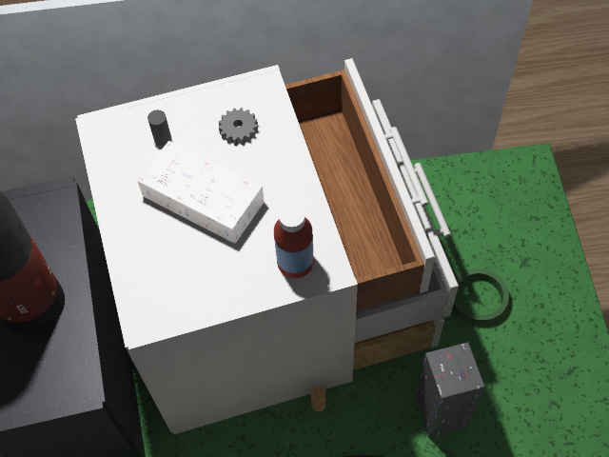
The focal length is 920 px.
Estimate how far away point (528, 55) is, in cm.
287.5
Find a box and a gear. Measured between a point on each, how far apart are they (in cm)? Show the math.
Box: pixel (448, 389), depth: about 126.7 cm
Gear: pixel (238, 120), depth: about 127.2 cm
Offset across the image: about 47.3 cm
Depth offset = 127.2 - 126.7 = 0.5 cm
Total distance = sqrt(offset across the image^2 + depth offset^2) = sqrt(47.3^2 + 0.5^2) = 47.3 cm
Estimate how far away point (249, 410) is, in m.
1.453
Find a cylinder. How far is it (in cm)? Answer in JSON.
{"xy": [318, 398], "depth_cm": 140.5}
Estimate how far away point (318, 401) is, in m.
1.410
